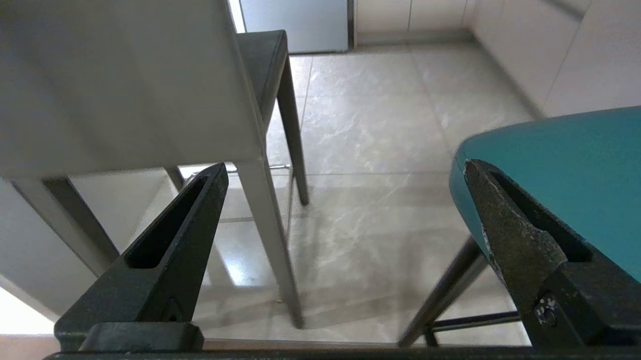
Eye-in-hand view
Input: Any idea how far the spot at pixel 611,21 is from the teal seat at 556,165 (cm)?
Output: ~94.4 cm.
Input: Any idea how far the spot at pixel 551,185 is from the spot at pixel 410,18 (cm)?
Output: ~190.6 cm.
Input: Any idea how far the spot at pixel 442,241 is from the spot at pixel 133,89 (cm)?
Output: ~83.2 cm.
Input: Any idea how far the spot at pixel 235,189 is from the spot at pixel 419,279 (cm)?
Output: ~67.5 cm.
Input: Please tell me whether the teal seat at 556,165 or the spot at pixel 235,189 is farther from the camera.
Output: The spot at pixel 235,189.
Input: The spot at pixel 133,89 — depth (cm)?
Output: ~34.4 cm.
